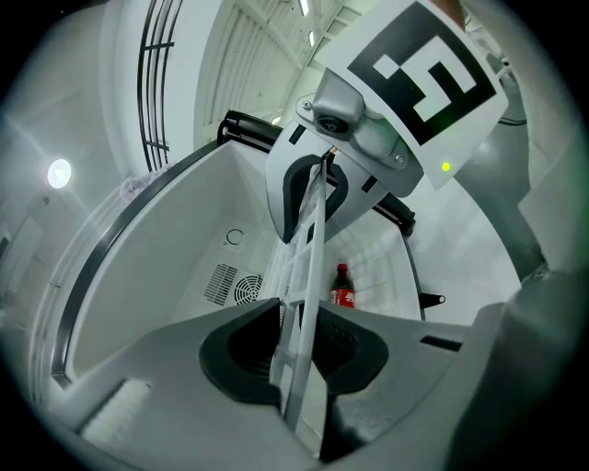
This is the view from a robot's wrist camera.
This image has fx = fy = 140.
[request] How far does the camera sit from the cola bottle at (342,287)? Measure in mm. Just the number.
[reply] 328
[request] I'd like the distance from the camera to the shelf at (311,268). Measure in mm. Just the number.
[reply] 96
[request] From the camera, how far is the surface at (327,332)? Measure in mm. Just the number.
[reply] 66
[request] depth of the surface at (173,215)
Measure in mm. Just the number.
[reply] 143
[request] How far from the camera would you say the surface at (299,189) is? Measure in mm. Just the number.
[reply] 130
